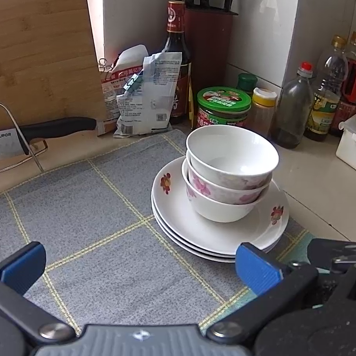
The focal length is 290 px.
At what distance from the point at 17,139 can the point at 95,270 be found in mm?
224

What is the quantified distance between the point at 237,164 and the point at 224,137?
38mm

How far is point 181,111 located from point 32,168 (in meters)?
0.301

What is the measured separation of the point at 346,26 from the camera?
63.4 cm

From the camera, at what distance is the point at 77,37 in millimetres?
405

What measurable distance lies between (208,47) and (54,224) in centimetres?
43.3

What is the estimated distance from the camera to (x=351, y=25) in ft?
2.215

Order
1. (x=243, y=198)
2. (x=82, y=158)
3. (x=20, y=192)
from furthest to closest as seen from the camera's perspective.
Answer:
(x=82, y=158) → (x=20, y=192) → (x=243, y=198)

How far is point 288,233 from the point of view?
1.283 ft

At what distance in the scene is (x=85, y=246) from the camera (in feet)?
1.119

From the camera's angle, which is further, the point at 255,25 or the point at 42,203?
the point at 255,25

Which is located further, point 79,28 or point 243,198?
point 79,28

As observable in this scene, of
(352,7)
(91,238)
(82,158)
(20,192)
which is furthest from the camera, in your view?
(352,7)

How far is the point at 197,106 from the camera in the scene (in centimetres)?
55.3

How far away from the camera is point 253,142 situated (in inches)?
14.47

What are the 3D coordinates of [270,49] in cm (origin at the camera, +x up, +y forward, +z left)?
(25.4, 52.4, -19.0)

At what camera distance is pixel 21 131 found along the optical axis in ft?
1.204

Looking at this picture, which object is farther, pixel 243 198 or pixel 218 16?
pixel 218 16

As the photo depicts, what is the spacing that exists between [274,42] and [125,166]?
37.5 centimetres

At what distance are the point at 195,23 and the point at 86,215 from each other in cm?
39.7

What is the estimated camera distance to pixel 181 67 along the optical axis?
1.668ft

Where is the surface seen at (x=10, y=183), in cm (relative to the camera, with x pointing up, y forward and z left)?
(-0.8, 40.6, 26.2)

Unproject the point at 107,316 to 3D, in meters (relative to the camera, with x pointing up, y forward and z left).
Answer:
(-0.146, 0.275, 0.071)
